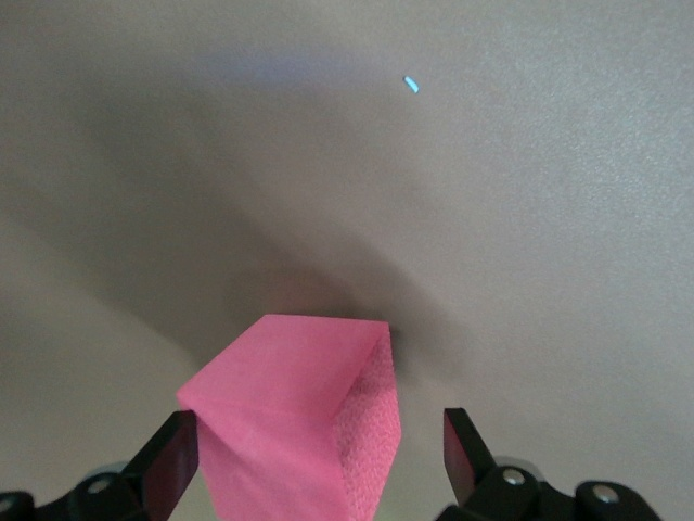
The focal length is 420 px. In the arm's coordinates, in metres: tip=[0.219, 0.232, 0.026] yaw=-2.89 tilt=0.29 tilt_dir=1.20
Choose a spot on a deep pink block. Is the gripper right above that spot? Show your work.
Deep pink block: at (295, 404)
Where the gripper would land: (322, 415)
Error right in the picture ~ -0.002 m
Error up in the picture ~ 0.025 m
Picture right, in the arm's axes = (cos(yaw), sin(yaw)) = (cos(-2.89), sin(-2.89)) = (-0.969, -0.249)
Picture up, in the arm's axes = (-sin(yaw), cos(yaw)) = (0.249, -0.969)
Move = error right * picture right + error up * picture up = -0.002 * (-0.969, -0.249) + 0.025 * (0.249, -0.969) = (0.008, -0.024) m
Target = tip + move = (0.219, 0.232) + (0.008, -0.024) = (0.227, 0.208) m
Length of the move = sqrt(0.008**2 + (-0.024)**2) = 0.025 m
Lined up (within 0.02 m)? 0.025 >= 0.02, so no
